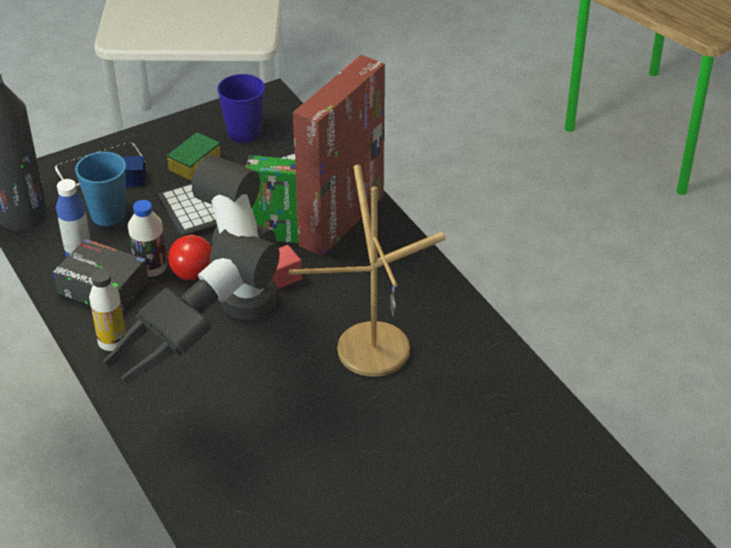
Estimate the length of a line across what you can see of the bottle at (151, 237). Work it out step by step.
Actual size ≈ 5.4 cm
Edges: (131, 240), (162, 236)
Apparent size = √((162 - 131)² + (240 - 236)²) = 31 px
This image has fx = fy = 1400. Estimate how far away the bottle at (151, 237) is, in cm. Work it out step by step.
Depth = focal length · actual size / apparent size = 1400 · 5.4 / 31 = 243.9 cm
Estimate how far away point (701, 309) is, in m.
3.349
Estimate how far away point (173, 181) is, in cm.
262.0
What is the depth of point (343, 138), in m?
2.361
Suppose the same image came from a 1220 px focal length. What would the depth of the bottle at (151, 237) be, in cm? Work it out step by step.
Depth = focal length · actual size / apparent size = 1220 · 5.4 / 31 = 212.5 cm
